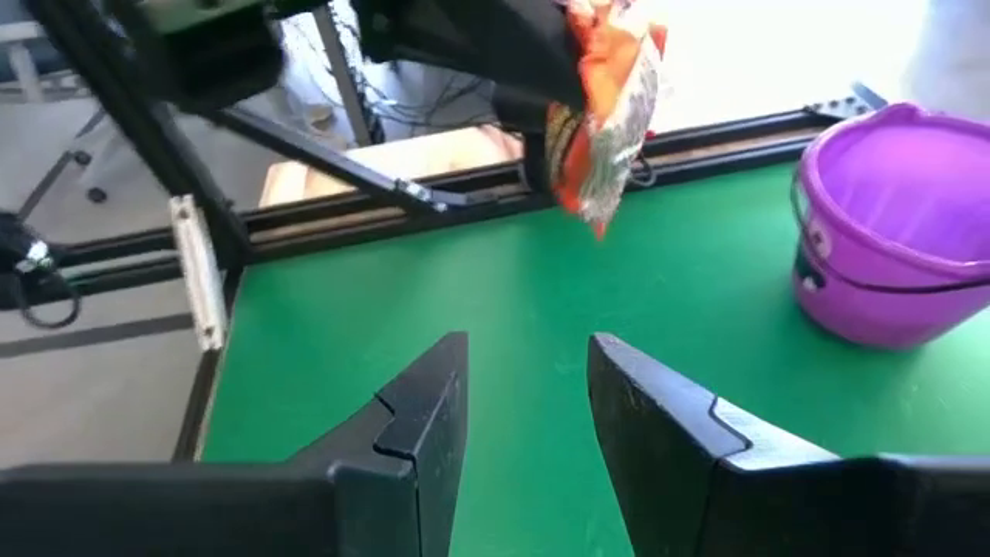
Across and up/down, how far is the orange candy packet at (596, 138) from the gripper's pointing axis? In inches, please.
0.4 in to the right, 1.8 in up

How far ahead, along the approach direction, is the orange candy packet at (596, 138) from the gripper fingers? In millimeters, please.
Around 17 mm

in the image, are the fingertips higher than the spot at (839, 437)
Yes

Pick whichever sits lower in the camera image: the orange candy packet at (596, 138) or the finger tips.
The finger tips

